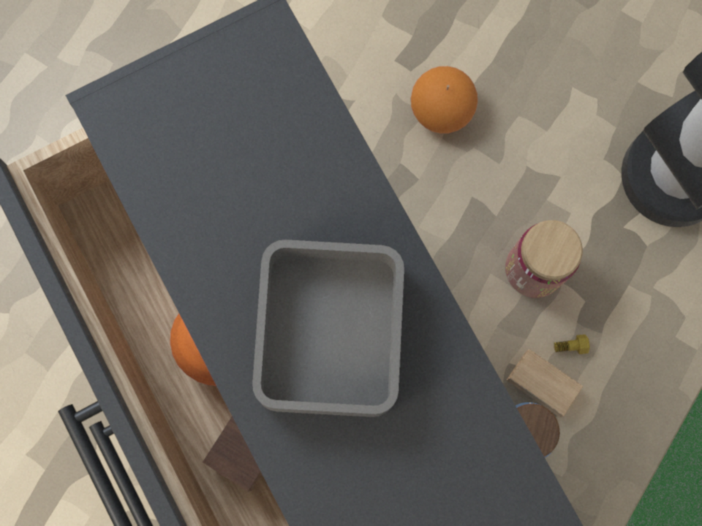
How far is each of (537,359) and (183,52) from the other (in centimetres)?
62.3

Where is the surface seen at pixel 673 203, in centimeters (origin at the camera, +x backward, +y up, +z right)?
(-123.8, 6.6, 35.6)

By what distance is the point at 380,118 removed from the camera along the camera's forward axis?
1.288 meters

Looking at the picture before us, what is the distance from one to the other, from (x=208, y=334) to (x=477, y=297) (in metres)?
0.601

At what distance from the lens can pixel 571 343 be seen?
4.023ft

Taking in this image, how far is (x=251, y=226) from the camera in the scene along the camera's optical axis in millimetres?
709

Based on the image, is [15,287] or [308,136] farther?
[15,287]

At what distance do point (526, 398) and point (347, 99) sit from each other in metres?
0.395

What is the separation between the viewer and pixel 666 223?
4.123 feet

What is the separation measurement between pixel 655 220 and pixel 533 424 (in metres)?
0.294

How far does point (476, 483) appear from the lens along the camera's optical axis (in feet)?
2.231

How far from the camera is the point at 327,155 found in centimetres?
71.9

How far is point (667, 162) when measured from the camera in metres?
1.159

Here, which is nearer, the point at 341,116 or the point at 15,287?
the point at 341,116

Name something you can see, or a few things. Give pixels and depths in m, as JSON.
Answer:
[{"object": "block", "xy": [545, 383], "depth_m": 1.208}]

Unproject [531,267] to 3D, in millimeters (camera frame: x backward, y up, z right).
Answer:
(-1144, -4, 185)

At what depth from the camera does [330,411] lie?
2.161ft
